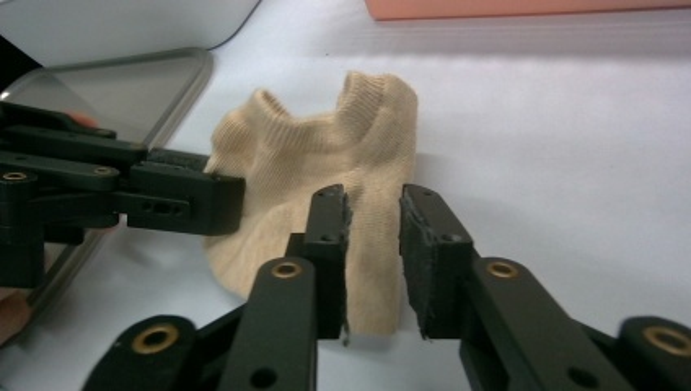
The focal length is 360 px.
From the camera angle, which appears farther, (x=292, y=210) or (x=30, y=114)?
(x=30, y=114)

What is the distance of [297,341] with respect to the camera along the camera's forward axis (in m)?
0.048

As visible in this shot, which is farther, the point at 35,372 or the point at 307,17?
the point at 307,17

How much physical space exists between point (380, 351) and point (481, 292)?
0.197ft

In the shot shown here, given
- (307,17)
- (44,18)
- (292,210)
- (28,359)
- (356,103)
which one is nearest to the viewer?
(356,103)

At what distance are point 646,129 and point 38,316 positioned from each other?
0.284m

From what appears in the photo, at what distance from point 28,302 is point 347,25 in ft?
0.791

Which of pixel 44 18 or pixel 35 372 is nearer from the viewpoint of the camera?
pixel 35 372

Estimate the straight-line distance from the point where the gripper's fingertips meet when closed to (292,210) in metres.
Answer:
0.029

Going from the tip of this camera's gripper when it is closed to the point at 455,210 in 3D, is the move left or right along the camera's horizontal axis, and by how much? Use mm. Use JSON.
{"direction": "right", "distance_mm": 33}

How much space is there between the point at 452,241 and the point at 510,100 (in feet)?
0.356

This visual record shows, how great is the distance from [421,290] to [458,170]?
0.077 meters

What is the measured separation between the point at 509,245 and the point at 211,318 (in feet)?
0.375

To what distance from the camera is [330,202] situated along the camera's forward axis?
0.280 feet

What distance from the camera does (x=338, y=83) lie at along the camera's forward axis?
20.0 cm

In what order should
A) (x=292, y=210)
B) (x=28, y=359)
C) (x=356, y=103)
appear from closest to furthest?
(x=356, y=103), (x=292, y=210), (x=28, y=359)

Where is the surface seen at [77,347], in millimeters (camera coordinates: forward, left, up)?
(162, 123, -70)

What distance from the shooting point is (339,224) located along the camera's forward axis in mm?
77

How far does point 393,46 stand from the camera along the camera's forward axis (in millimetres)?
201

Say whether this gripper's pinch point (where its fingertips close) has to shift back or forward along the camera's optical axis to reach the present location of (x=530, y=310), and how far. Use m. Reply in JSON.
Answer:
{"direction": "back", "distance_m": 0.055}

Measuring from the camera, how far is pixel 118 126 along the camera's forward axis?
263 mm

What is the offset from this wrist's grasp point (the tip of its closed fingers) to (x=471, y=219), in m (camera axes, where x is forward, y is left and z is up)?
(0.015, -0.037, -0.002)

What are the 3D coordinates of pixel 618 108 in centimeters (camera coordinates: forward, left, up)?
(13.1, -10.2, 3.2)

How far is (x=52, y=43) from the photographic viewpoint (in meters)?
0.339

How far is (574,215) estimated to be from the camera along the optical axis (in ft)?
0.379

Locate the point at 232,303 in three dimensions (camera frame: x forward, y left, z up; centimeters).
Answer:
(14.0, 4.4, -4.3)

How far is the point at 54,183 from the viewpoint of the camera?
11.4cm
